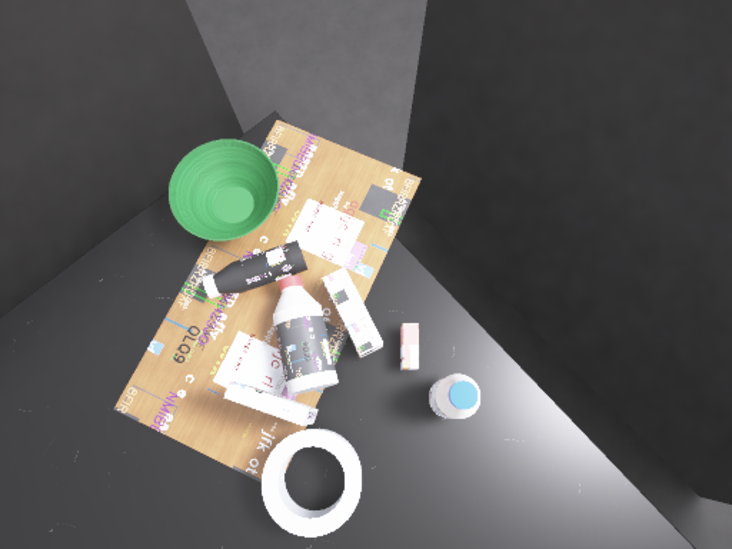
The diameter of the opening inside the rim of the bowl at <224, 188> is 13.8 cm.
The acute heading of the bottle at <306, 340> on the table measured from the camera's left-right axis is 76°.
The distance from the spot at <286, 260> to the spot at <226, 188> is 15.6 cm.
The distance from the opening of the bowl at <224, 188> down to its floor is 5.2 cm.
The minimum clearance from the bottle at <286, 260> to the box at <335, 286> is 2.6 cm.
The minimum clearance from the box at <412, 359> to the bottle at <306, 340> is 8.1 cm.
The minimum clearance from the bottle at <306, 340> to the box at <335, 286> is 1.7 cm.
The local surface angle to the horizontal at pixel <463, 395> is 0°.
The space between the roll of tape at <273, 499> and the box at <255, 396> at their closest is 0.6 cm.
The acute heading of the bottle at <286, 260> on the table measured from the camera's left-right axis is 20°.
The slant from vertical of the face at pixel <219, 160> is 39°.
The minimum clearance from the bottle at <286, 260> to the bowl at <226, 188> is 2.9 cm.
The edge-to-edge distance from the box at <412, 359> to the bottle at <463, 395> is 2.8 cm.
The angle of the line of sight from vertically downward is 15°.
